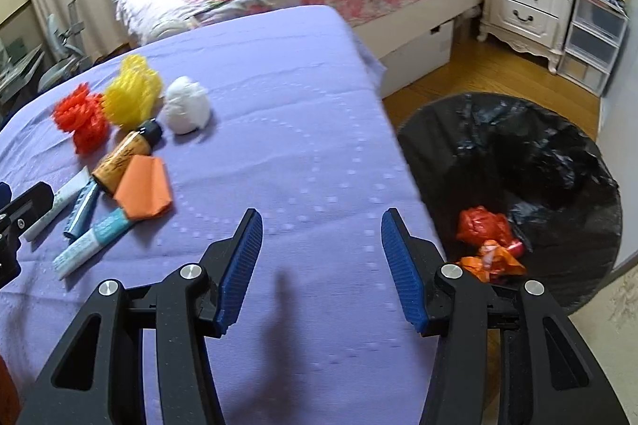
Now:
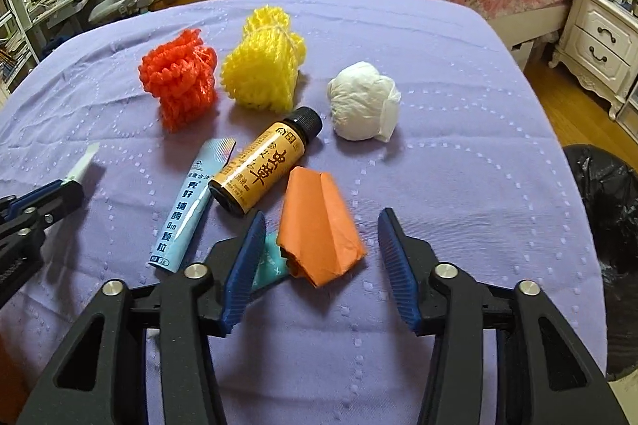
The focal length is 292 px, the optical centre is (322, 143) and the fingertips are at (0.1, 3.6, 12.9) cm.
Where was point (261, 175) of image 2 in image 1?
[118, 166]
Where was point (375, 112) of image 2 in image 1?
[186, 108]
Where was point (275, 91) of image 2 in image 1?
[133, 113]
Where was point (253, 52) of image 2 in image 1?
[114, 89]
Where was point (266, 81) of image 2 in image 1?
[126, 107]
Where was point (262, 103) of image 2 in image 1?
[130, 123]
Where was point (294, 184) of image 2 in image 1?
[131, 165]
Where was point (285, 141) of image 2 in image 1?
[133, 142]
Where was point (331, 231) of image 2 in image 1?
[152, 192]
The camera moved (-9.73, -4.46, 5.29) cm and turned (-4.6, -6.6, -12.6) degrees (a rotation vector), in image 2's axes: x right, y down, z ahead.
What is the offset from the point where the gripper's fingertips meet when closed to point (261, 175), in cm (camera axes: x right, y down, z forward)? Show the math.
Same point in image 1: (118, 166)
Lens distortion: too large to triangulate
Depth ~ 13.7 cm
Right of the camera = (x - centre x) * depth / focal length = (261 - 322) * 13.7 / 292 = -2.9 cm
Down from the camera = (y - centre y) * depth / focal length = (175 - 143) * 13.7 / 292 = 1.5 cm
Offset = (right, down, depth) - fingertips = (-2.9, 1.5, 13.7) - (0.1, 3.6, 12.9) = (-3.0, -2.1, 0.8) cm
Between the fingers? no
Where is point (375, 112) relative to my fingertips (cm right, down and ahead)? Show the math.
Same point in image 1: (186, 108)
Lens distortion: too large to triangulate
Depth ~ 15.5 cm
Right of the camera = (x - centre x) * depth / focal length = (375 - 322) * 15.5 / 292 = 2.8 cm
Down from the camera = (y - centre y) * depth / focal length = (112 - 143) * 15.5 / 292 = -1.6 cm
Offset = (right, down, depth) - fingertips = (2.8, -1.6, 15.5) - (0.1, 3.6, 12.9) = (2.7, -5.2, 2.6) cm
Between the fingers? no
